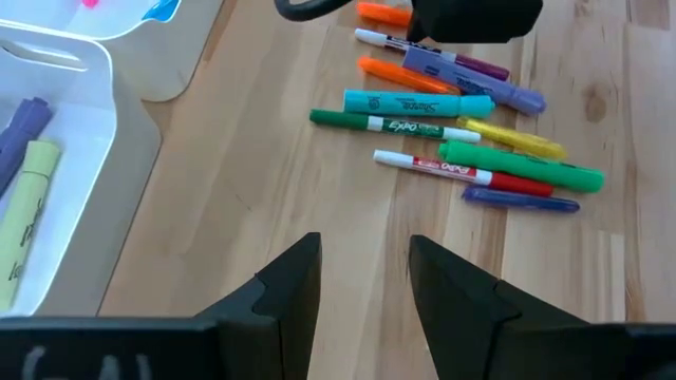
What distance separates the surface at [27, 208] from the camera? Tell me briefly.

Depth: 24.0 cm.

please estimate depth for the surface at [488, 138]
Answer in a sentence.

It's roughly 27.8 cm from the lens.

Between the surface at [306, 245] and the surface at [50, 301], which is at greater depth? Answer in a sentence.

That would be the surface at [50, 301].

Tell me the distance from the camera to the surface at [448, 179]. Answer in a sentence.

The surface at [448, 179] sits about 26.7 cm away.

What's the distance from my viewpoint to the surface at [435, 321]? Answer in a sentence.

The camera is 8.6 cm from the surface at [435, 321].

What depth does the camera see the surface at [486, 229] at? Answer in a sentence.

I'd estimate 25.6 cm.

